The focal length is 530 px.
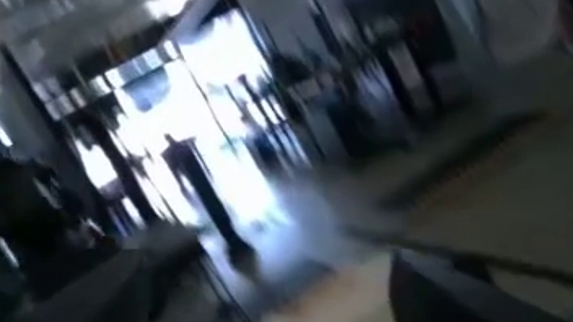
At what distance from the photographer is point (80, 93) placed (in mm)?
4161

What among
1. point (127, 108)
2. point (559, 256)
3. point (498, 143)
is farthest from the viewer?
point (127, 108)

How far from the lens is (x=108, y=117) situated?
4.264 metres

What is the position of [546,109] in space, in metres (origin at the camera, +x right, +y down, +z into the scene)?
(1.783, -0.351, 3.913)

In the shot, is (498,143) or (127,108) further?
(127,108)

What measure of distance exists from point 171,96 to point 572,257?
3146mm

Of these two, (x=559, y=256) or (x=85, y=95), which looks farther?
(x=85, y=95)

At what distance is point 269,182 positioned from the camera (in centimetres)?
464.3

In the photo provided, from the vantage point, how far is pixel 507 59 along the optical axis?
3.941m

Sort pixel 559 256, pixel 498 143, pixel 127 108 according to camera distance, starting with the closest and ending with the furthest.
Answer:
1. pixel 559 256
2. pixel 498 143
3. pixel 127 108

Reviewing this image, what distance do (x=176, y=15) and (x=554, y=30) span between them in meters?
2.736

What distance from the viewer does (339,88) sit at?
4.533 meters

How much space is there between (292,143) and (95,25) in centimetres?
188.9

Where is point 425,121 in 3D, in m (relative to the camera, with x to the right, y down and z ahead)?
(1.129, -0.324, 4.551)

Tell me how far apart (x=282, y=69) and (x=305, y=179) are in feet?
3.167

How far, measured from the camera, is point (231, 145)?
14.848 ft

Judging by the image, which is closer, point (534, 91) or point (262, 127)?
point (534, 91)

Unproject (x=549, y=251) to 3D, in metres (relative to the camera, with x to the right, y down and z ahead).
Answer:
(1.060, 0.370, 2.273)

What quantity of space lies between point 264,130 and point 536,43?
6.830 ft

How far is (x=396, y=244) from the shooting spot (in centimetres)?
296.3

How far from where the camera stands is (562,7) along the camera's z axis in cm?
366.8

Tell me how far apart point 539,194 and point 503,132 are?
1.179 metres

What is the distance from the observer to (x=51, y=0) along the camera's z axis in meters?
4.003
